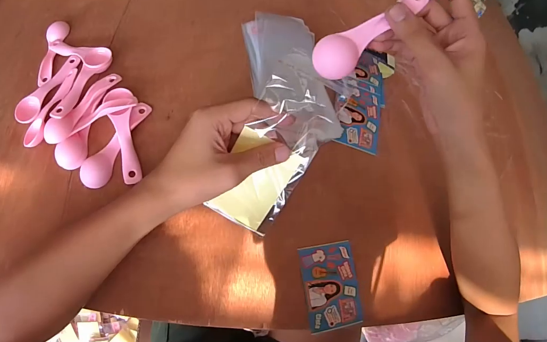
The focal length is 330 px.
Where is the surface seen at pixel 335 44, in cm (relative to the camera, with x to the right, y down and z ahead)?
(4.8, -9.6, 23.5)

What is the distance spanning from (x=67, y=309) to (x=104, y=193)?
0.122 meters

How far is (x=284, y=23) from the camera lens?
429mm

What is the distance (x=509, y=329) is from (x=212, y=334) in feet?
1.370

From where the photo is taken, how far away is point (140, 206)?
0.840 feet

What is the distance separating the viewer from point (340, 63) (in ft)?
0.794

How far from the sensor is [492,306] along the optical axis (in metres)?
0.274

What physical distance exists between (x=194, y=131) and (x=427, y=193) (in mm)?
303

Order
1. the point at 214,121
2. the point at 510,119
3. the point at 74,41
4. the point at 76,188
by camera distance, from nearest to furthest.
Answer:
the point at 214,121 → the point at 76,188 → the point at 74,41 → the point at 510,119

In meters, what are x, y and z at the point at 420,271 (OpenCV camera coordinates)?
(0.177, 0.118, 0.353)

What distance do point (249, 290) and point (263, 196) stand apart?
0.093 m

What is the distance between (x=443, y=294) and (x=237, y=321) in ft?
0.836

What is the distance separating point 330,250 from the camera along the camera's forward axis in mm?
339

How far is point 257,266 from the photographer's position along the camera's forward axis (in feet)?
1.039

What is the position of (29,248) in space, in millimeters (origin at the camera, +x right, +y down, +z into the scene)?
(-222, 71, 235)

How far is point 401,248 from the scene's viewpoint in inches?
14.16

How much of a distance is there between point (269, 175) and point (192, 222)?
3.58 inches

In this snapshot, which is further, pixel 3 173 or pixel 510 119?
pixel 510 119

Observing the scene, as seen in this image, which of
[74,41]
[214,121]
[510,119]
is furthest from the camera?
[510,119]

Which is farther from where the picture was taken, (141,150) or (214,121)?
(141,150)

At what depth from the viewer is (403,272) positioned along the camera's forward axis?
13.71 inches

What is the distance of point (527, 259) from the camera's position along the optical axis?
1.370ft
